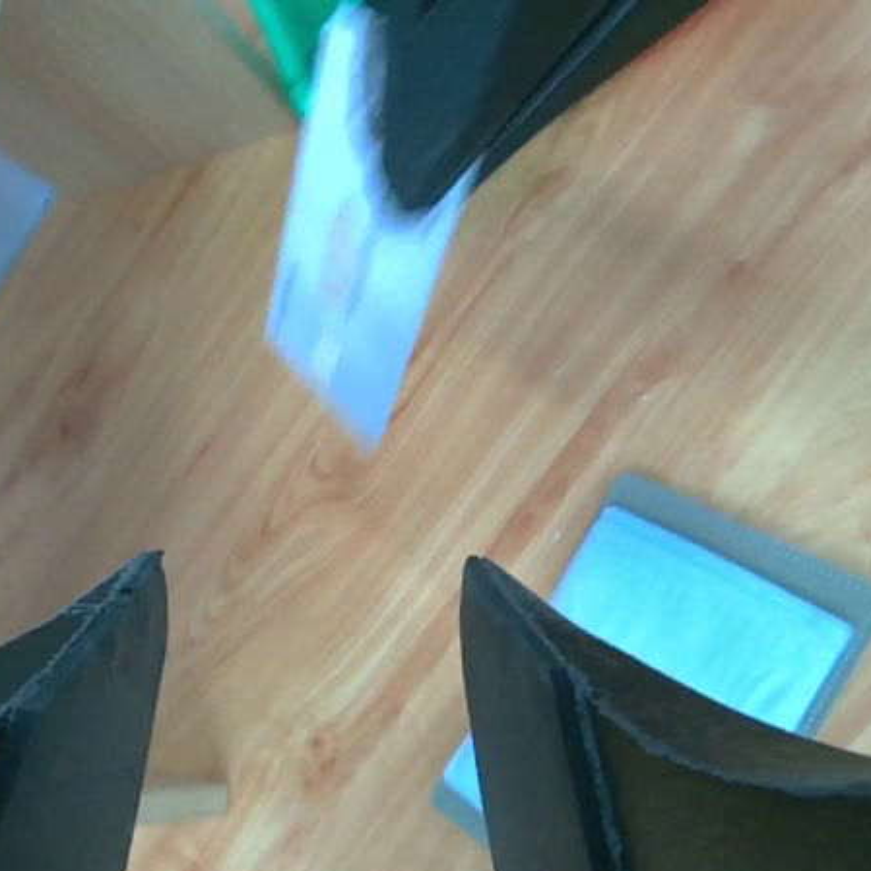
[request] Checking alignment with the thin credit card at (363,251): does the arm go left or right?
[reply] right
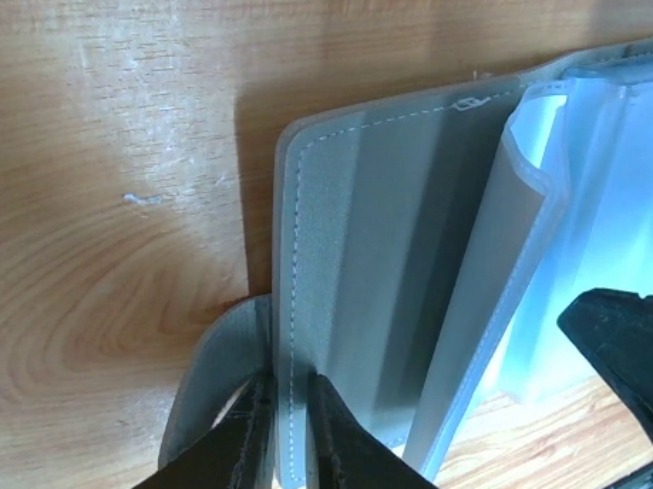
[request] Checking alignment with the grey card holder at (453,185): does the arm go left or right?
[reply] right
